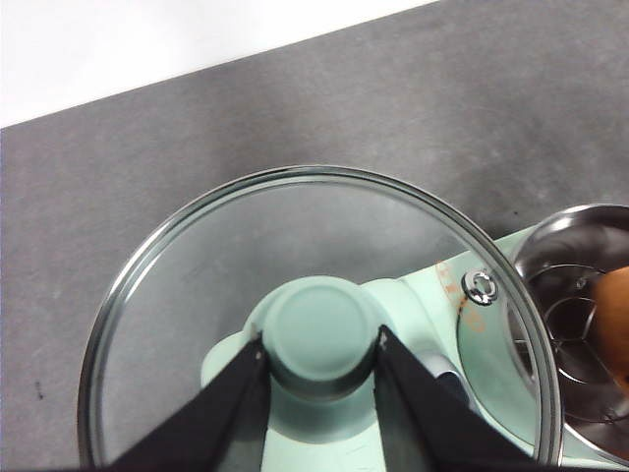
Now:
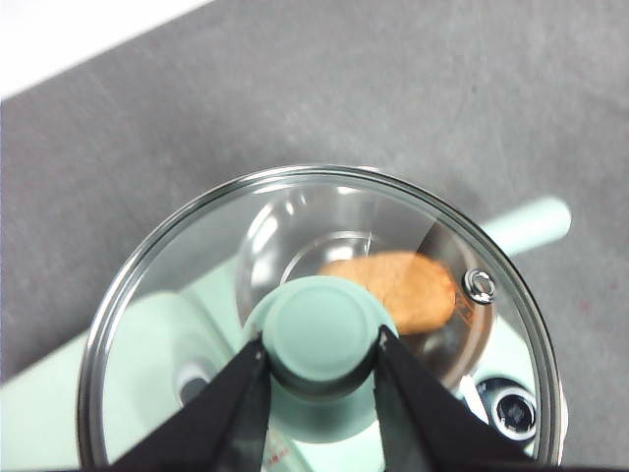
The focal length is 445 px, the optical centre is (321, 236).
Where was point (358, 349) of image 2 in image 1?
moved
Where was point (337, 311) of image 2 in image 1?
moved
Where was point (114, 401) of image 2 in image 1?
hidden
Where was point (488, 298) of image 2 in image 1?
moved
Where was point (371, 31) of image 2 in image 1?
[588, 65]
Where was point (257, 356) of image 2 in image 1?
on the gripper
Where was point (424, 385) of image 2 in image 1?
on the gripper
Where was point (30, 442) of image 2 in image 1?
hidden
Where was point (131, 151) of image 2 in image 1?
[341, 136]
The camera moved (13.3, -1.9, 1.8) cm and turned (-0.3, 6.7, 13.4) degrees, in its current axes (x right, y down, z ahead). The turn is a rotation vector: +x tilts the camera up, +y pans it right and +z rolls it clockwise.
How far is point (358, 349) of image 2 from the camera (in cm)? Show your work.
Match in image 1: it moved, so can't triangulate
Depth by eye ~ 10.9 cm
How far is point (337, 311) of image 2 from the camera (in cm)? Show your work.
Match in image 1: it moved, so can't triangulate
Depth by eye ~ 11.5 cm
